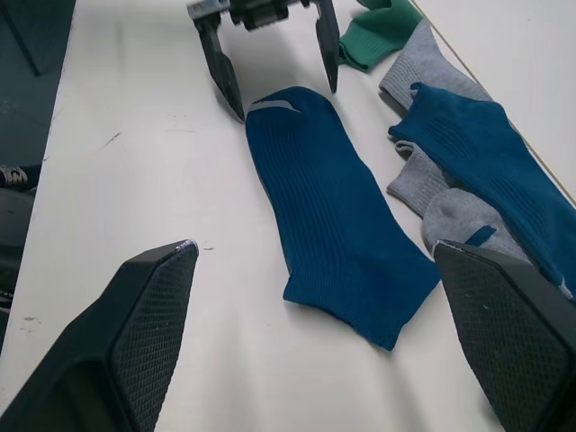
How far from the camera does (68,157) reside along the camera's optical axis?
23.7 centimetres

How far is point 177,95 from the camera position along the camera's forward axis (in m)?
0.284

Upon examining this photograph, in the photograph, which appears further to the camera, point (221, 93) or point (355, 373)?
point (221, 93)

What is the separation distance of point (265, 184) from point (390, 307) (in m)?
0.112

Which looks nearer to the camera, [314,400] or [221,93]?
[314,400]

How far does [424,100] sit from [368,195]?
0.349 feet

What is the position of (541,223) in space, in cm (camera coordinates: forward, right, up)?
(22.7, 16.5, -0.6)

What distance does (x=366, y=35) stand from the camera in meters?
0.360

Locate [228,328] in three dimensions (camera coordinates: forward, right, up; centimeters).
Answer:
(18.5, -3.2, -6.0)

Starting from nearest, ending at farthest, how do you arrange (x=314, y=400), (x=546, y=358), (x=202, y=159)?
(x=546, y=358)
(x=314, y=400)
(x=202, y=159)

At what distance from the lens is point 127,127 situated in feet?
0.849

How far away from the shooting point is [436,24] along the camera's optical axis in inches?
16.17

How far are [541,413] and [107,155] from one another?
259mm

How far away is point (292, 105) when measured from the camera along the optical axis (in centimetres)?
27.9

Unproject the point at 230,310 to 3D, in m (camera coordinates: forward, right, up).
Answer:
(0.191, -0.031, -0.052)

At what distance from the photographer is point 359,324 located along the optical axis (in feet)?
0.636

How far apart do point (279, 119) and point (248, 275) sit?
0.422ft

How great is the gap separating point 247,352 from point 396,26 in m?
0.347

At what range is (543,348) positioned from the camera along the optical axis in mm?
61

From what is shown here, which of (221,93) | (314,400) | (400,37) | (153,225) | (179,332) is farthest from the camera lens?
(400,37)

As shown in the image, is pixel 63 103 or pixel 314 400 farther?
pixel 63 103

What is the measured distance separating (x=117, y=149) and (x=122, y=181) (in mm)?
30

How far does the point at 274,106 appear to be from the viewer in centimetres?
27.2
